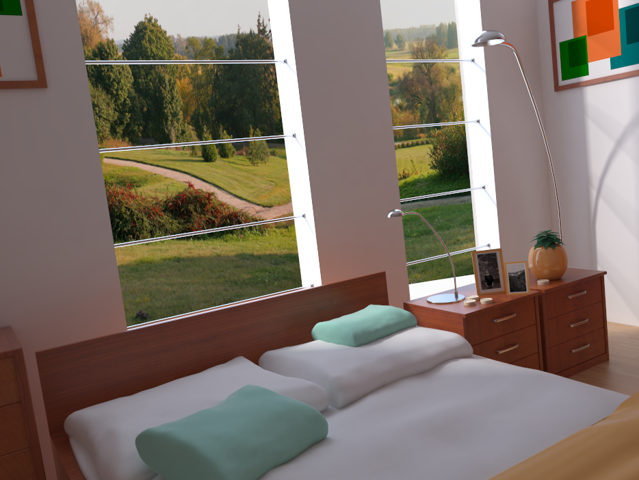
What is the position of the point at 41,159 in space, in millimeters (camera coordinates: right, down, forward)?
(-996, -287, 2191)

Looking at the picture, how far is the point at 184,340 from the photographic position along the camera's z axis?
7.31ft

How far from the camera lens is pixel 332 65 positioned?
9.22 feet

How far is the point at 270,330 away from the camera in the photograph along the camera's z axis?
241cm

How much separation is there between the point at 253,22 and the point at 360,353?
3.46 metres

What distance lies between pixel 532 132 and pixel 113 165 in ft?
9.30

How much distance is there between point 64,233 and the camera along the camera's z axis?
2.24 meters

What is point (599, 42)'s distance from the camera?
126 inches

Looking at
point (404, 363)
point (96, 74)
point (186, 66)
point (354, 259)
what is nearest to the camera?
point (404, 363)

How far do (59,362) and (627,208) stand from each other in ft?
9.34

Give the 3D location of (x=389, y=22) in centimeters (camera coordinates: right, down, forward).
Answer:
(59, -182, 507)

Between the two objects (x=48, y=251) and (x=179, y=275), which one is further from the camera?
(x=179, y=275)

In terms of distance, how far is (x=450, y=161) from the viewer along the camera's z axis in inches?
207

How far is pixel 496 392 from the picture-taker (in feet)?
6.10

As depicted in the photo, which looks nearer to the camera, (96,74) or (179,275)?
(96,74)

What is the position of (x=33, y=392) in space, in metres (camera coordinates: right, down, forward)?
(-1.03, 0.55, 2.21)

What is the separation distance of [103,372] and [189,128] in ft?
9.32

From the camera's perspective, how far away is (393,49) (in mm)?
5094

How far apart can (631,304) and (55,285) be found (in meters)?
2.88

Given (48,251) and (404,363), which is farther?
(48,251)

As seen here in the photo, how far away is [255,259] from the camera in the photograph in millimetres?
4877

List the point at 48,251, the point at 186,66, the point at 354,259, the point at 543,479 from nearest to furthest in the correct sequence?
the point at 543,479 < the point at 48,251 < the point at 354,259 < the point at 186,66

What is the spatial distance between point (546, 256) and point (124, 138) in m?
3.05
